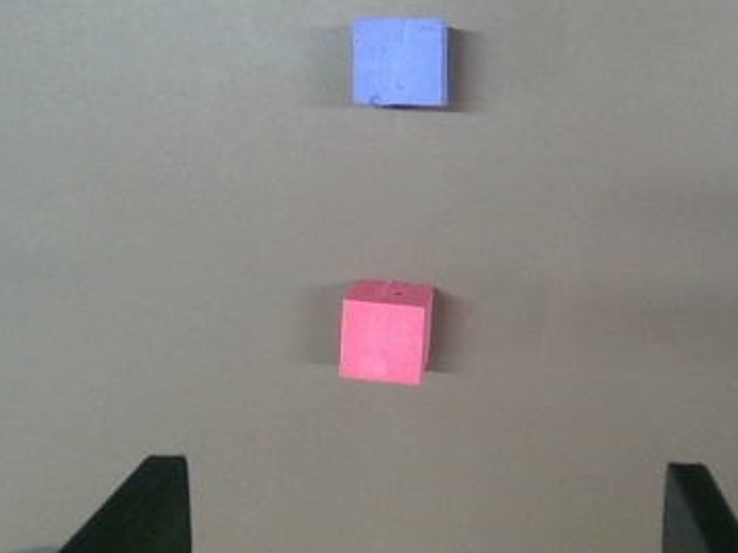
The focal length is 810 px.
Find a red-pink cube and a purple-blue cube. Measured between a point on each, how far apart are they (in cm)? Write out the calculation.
Red-pink cube: pixel (385, 314), depth ≈ 58.2 cm
Purple-blue cube: pixel (400, 55), depth ≈ 55.4 cm
Difference across the image ≈ 18.3 cm
Depth difference = 58.2 − 55.4 = 2.8 cm
Total distance = √(difference across the image² + depth difference²) = √(18.3² + 2.8²) = 18.5 cm
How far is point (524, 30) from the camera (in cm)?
60.5
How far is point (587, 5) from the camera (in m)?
0.600
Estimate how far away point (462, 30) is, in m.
0.606
